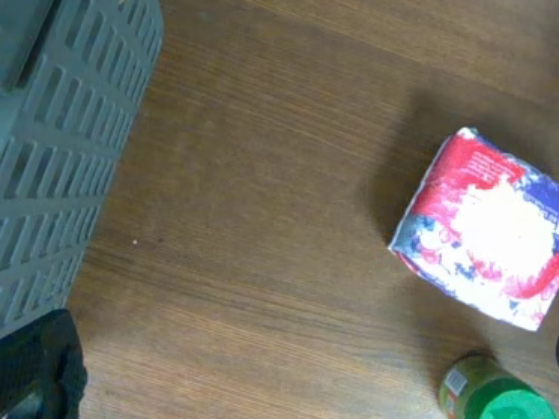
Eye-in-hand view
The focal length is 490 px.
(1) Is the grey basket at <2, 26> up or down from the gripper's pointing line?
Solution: up
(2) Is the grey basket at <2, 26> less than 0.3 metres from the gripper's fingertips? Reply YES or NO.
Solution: YES
